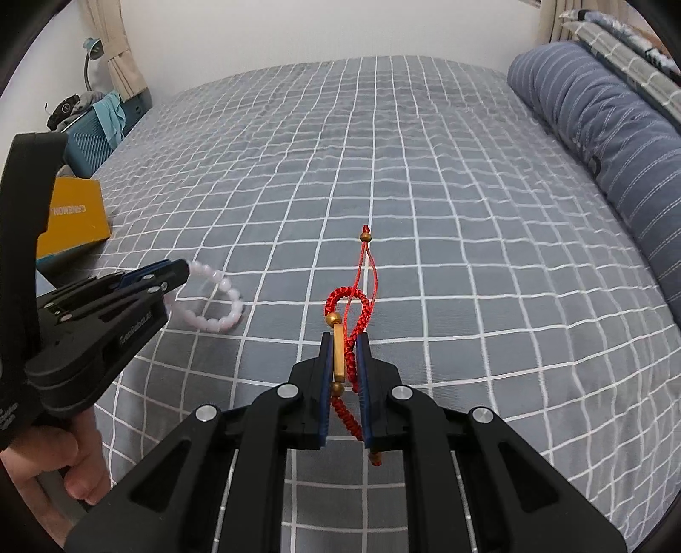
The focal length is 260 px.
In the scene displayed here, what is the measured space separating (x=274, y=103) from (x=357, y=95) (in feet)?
0.731

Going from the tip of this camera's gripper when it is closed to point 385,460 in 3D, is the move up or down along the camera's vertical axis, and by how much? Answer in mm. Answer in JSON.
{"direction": "down", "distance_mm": 88}

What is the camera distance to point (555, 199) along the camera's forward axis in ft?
0.976

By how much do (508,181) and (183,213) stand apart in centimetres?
49.0

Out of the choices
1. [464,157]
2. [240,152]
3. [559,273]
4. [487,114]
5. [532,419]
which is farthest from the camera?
[487,114]

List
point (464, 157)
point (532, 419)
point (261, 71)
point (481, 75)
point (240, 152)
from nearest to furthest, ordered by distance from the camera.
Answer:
1. point (532, 419)
2. point (464, 157)
3. point (240, 152)
4. point (481, 75)
5. point (261, 71)

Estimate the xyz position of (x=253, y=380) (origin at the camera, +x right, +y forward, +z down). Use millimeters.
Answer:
(-72, 182, 80)

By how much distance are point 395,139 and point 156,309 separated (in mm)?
435

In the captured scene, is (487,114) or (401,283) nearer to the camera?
(401,283)

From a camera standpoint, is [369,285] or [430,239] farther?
[430,239]

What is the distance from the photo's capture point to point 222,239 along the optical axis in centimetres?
28.4

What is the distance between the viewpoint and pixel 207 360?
19.2 centimetres

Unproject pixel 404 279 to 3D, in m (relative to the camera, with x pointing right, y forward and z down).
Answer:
(0.051, 0.230, 0.003)

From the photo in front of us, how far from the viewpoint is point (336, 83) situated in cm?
59.5

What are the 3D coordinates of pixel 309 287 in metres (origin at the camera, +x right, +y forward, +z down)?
(-0.033, 0.233, 0.010)

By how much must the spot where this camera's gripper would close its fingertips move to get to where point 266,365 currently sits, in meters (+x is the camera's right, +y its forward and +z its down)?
(-0.064, 0.060, 0.033)

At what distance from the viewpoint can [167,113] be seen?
2.215 feet

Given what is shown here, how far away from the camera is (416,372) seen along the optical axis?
18.1 centimetres

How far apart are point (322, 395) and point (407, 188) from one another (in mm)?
300

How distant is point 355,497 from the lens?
0.426 ft

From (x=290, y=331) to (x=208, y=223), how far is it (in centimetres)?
20.2

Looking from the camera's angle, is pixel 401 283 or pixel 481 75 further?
pixel 481 75

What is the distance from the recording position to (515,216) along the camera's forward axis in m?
0.275

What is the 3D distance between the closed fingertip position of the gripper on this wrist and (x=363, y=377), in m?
0.045

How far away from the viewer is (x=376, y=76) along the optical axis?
58.9 centimetres

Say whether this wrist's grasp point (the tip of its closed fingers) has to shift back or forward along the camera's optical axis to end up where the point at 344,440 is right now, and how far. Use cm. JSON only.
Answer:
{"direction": "forward", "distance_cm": 2.6}

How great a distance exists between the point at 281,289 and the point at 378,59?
85.5cm
